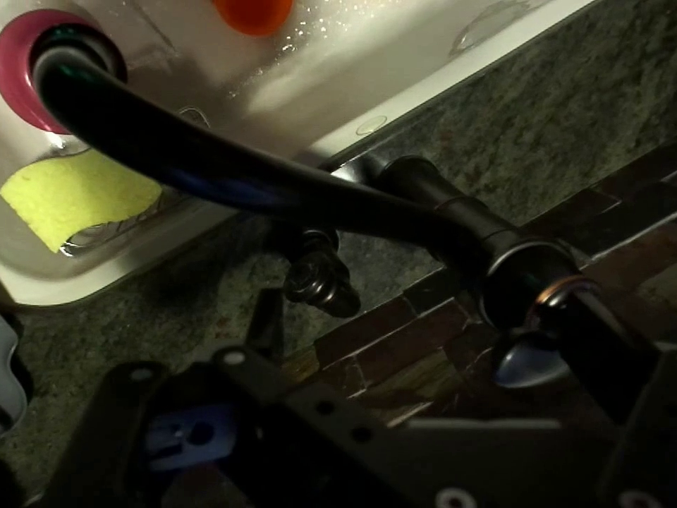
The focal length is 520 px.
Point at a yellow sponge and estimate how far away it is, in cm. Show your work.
Position in the image: (70, 192)
Edges: (64, 156), (95, 224)
Size in pixels = sqrt((95 - 64)^2 + (224 - 156)^2) = 75 px
Physical size ≈ 6.3 cm
Depth = focal length * physical size / size in pixels = 520 * 6.3 / 75 = 43.7 cm
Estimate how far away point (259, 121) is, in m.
0.60
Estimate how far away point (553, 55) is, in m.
0.43
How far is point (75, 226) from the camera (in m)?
0.46
